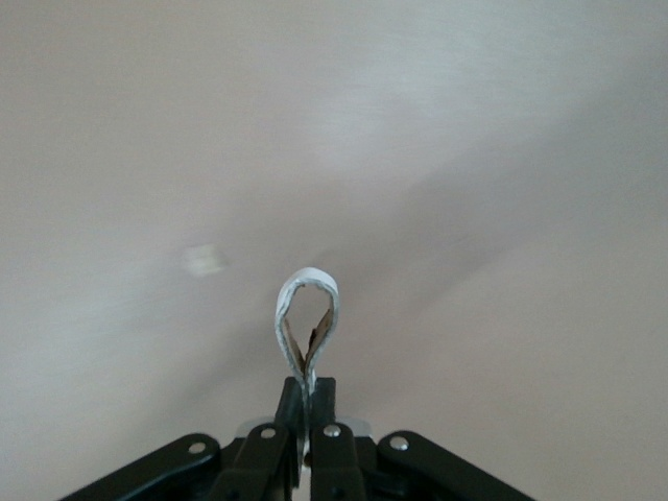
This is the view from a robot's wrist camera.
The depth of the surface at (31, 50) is 22.9 cm.
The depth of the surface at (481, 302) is 24.5 cm.
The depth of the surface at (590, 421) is 25.8 cm.
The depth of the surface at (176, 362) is 26.7 cm.
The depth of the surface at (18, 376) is 27.7 cm.
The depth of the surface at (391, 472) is 10.5 cm.
